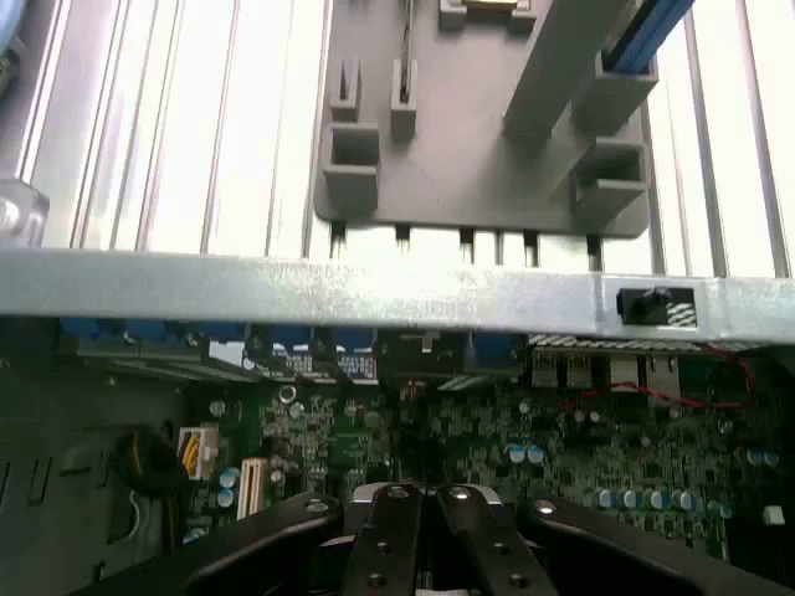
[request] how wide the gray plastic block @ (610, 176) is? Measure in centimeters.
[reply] 4.2
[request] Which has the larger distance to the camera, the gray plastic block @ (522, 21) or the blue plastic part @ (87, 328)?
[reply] gray plastic block
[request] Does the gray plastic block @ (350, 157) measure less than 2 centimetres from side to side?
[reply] no
